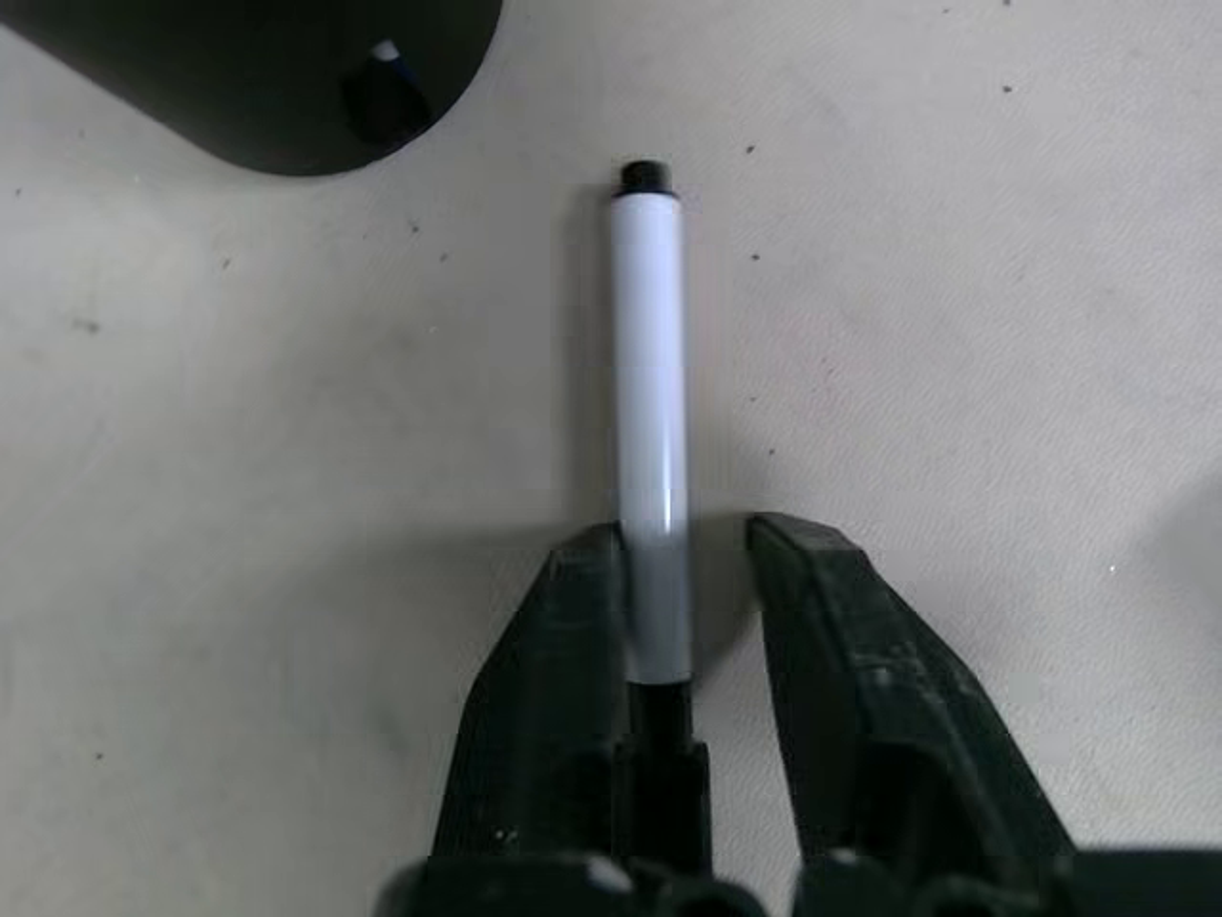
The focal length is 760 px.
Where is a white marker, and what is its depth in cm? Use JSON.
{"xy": [646, 218], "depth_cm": 10.5}
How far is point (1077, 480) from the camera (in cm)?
10.5
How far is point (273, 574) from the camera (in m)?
0.111
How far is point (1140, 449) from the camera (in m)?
0.105
